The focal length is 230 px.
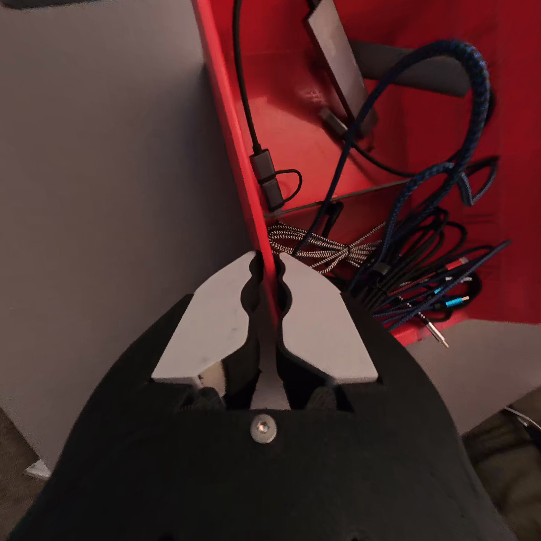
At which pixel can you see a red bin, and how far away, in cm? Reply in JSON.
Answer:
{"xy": [228, 117], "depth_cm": 10.6}

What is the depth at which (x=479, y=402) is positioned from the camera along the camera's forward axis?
337 millimetres

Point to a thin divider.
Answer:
(351, 196)

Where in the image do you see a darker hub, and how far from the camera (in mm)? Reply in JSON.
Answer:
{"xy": [424, 79], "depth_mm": 166}

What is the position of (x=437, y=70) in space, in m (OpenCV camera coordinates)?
(0.117, -0.141, 0.159)

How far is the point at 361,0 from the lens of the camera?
0.526 feet

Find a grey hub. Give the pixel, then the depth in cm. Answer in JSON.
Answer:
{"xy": [336, 58], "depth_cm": 16.6}

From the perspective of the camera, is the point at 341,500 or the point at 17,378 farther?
the point at 17,378

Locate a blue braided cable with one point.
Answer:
(480, 88)

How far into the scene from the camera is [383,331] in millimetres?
77

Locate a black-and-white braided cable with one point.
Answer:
(322, 252)

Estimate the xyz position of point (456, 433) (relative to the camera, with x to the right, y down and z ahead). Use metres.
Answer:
(0.043, 0.038, 0.052)

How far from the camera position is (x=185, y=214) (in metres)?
0.197

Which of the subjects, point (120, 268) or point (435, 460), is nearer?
point (435, 460)

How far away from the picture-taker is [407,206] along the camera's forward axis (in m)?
0.240

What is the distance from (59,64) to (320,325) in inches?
9.81

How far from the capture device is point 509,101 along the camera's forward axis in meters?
0.155

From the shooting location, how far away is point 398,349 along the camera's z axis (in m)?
0.071

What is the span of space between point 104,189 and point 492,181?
11.87 inches

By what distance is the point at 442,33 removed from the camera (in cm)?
17.5

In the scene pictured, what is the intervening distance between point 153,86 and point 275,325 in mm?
205

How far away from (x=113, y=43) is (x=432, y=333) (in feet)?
1.118

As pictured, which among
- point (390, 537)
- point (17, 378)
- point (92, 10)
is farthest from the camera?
point (17, 378)
